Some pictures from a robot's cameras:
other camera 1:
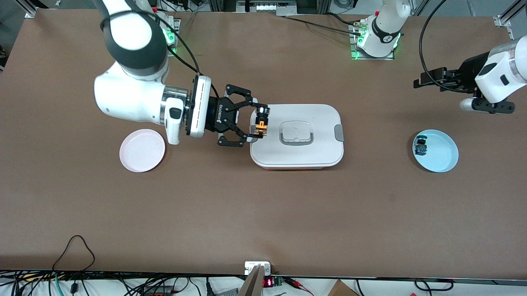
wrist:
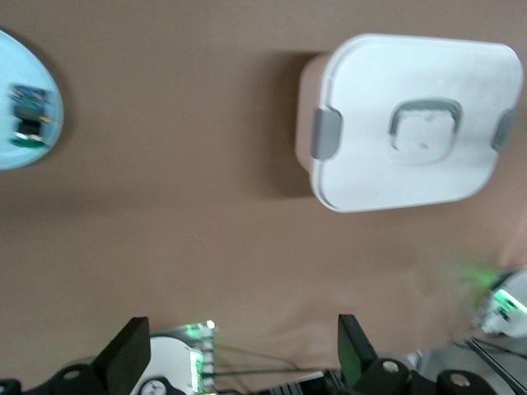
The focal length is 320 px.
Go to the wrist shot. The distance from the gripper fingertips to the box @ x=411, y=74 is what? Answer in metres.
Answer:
approximately 0.383 m
